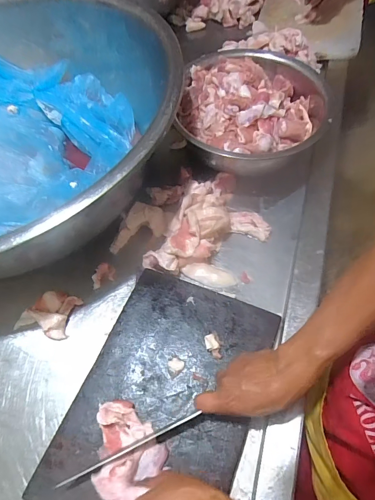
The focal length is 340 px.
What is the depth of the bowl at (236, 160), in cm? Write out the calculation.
Opposite edges: (175, 117), (331, 116)
True size ≈ 33.6 cm
Size in the image = √((331 - 175)² + (117 - 116)²) = 156 px
Distance = focal length × true size / size in the image = 340 × 33.6 / 156 = 73.2 cm
